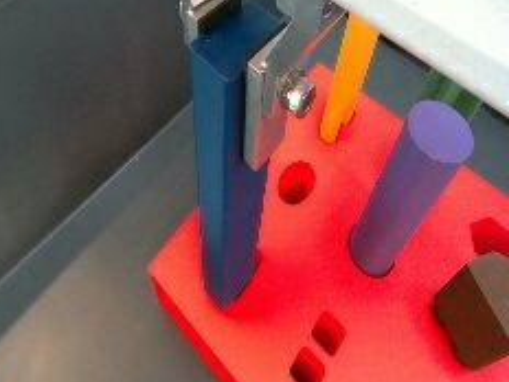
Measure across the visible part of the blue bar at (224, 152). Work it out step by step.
Real size ≈ 14.1 cm
Opposite edges: (210, 292), (239, 8)
Size in pixels = sqrt((239 - 210)^2 + (292 - 8)^2) = 285 px
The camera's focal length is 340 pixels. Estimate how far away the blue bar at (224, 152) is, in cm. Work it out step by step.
Depth = focal length * real size / size in pixels = 340 * 14.1 / 285 = 16.8 cm
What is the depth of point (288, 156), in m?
0.29
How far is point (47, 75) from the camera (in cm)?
27.3
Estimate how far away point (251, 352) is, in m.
0.22
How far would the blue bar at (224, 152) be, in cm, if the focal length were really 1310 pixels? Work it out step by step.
Depth = focal length * real size / size in pixels = 1310 * 14.1 / 285 = 64.8 cm
